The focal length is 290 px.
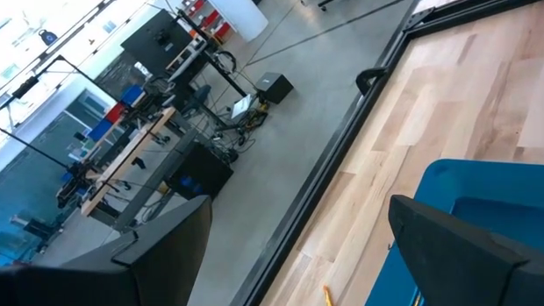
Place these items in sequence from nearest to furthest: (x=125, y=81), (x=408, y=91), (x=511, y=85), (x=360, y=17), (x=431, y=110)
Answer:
(x=511, y=85), (x=431, y=110), (x=408, y=91), (x=360, y=17), (x=125, y=81)

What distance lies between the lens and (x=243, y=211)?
2440mm

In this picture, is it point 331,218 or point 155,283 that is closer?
point 155,283

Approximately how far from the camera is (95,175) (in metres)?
3.18

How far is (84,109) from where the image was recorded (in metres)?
4.37

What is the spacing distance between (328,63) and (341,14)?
121.1 centimetres

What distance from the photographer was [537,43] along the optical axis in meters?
0.44

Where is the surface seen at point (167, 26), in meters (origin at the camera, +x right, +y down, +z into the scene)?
(-1.113, -1.341, 3.032)

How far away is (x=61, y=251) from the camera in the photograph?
14.005ft

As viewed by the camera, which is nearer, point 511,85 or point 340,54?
point 511,85

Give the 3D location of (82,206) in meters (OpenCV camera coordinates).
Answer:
(-1.756, 0.496, 2.624)

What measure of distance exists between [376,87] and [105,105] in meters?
4.83

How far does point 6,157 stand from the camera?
3848mm

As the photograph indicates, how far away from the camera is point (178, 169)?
269.6 centimetres

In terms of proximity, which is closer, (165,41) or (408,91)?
(408,91)

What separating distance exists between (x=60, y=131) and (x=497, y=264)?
5.29 m

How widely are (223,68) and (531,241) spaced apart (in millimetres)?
3424

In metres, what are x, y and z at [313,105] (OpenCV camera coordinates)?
(0.413, -0.467, 2.816)

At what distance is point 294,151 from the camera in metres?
2.51

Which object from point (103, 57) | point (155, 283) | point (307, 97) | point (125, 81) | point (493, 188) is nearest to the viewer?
point (155, 283)

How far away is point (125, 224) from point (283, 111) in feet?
6.52

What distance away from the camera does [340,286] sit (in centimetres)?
40.2

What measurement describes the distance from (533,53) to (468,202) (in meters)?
0.28
